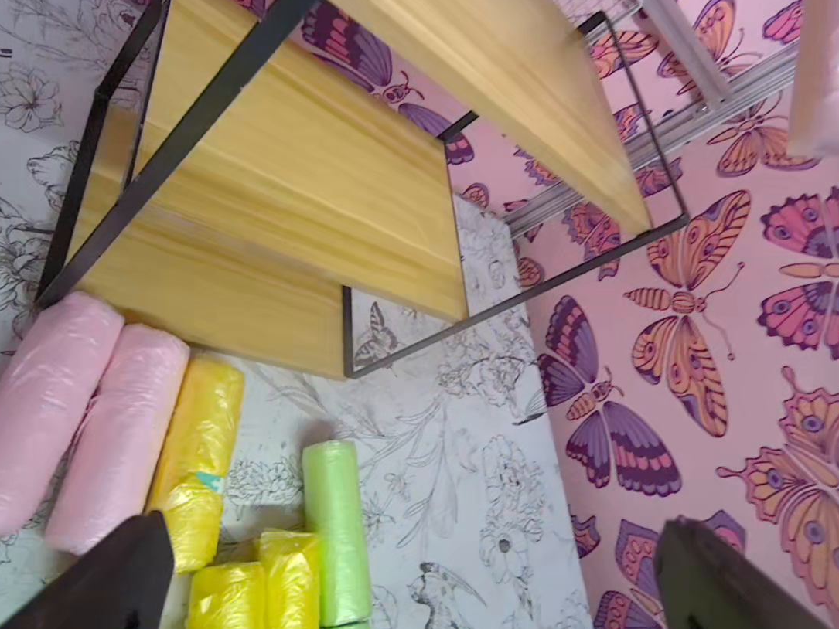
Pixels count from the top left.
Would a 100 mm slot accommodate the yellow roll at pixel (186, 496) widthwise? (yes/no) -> Yes.
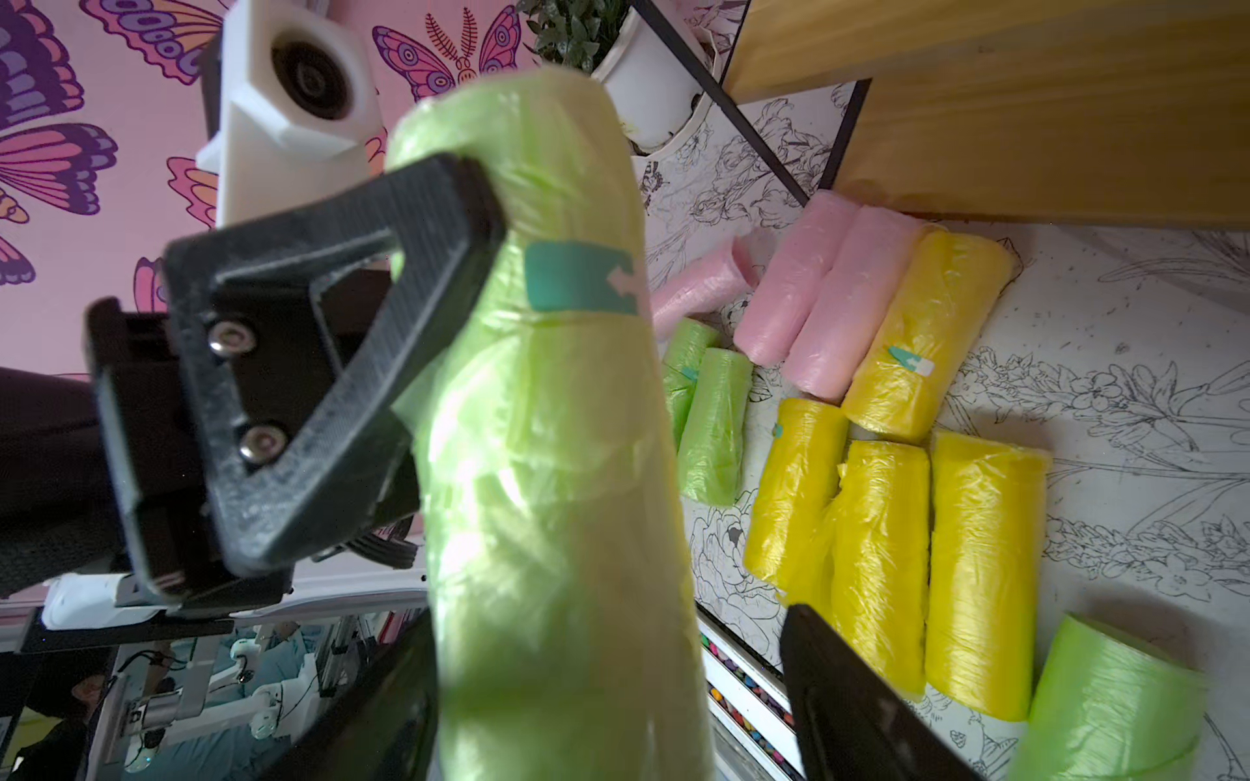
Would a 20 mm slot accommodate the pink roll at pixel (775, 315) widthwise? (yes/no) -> No.
